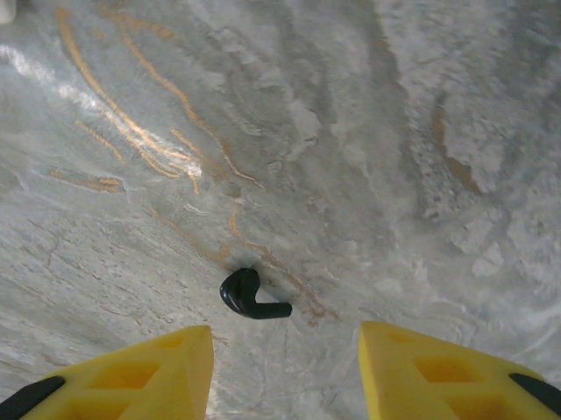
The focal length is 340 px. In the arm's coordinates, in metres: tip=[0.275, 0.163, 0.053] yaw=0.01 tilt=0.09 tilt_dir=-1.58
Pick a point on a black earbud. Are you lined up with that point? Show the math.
Black earbud: pixel (238, 289)
Going straight down, the gripper lands at: (285, 247)
Error right in the picture: about -0.017 m
Error up in the picture: about -0.013 m
Picture right, in the arm's axes = (cos(yaw), sin(yaw)) = (cos(0.01), sin(0.01)) = (1.000, 0.010)
Picture up, in the arm's axes = (-sin(yaw), cos(yaw)) = (-0.010, 1.000)
Move = error right * picture right + error up * picture up = -0.017 * (1.000, 0.010) + (-0.013) * (-0.010, 1.000) = (-0.017, -0.013) m
Target = tip + move = (0.275, 0.163) + (-0.017, -0.013) = (0.258, 0.150) m
Distance to move = sqrt((-0.017)^2 + (-0.013)^2) = 0.021 m
Lined up (within 0.02 m)? 0.021 >= 0.02, so no
